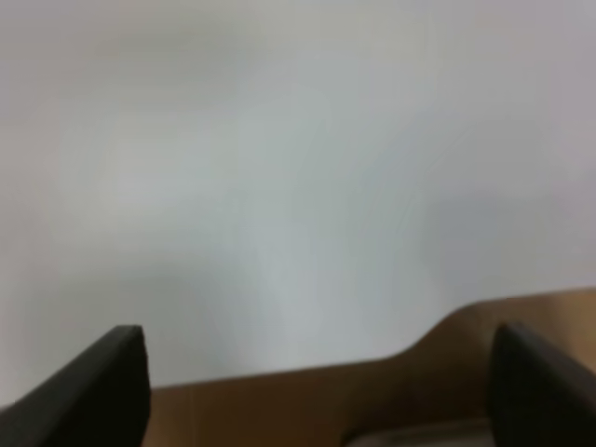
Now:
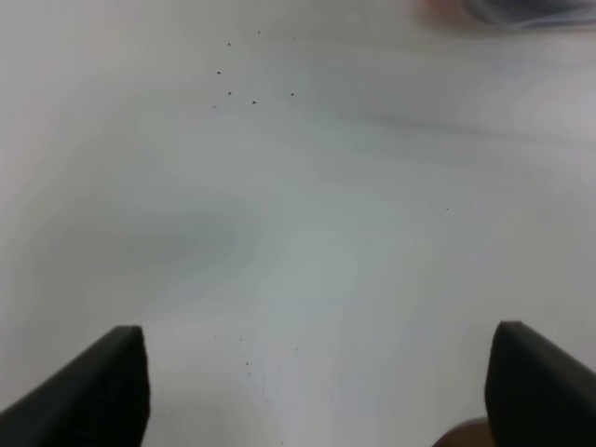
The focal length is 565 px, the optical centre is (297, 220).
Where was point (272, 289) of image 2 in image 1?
[255, 141]
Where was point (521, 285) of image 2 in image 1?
[556, 139]
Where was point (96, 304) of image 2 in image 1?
[39, 157]
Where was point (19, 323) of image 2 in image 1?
out of view
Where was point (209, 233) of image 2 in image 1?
[174, 63]
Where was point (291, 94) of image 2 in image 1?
out of view
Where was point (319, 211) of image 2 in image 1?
[314, 36]
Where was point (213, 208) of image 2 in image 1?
[176, 27]
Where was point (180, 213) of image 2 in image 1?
[133, 34]
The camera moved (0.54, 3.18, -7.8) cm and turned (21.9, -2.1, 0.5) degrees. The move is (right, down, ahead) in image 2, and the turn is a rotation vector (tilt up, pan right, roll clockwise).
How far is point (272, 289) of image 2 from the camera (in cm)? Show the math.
Match in image 1: (255, 141)
Lens distortion: small
Without the rotation = (255, 141) rotated by (-21.9, 2.1, -0.5) degrees = (276, 360)
Shift in y = 360 - 289 = 71 px
Pixels from centre = 360 - 220 = 140 px
Depth = (focal length · move down - pixels from centre · move ahead) / shift = (565 · 3.18 - 140 · (-7.8)) / 71 = (1796.7 - (-1092)) / 71 = 2888.7 / 71 = 40.7 cm
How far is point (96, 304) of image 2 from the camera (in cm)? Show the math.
Match in image 1: (39, 157)
Lens distortion: small
Without the rotation = (39, 157) rotated by (-21.9, 2.1, -0.5) degrees = (56, 379)
Shift in y = 379 - 304 = 75 px
Pixels from centre = 379 - 220 = 159 px
Depth = (focal length · move down - pixels from centre · move ahead) / shift = (565 · 3.18 - 159 · (-7.8)) / 75 = (1796.7 - (-1240.2)) / 75 = 3036.9 / 75 = 40.5 cm
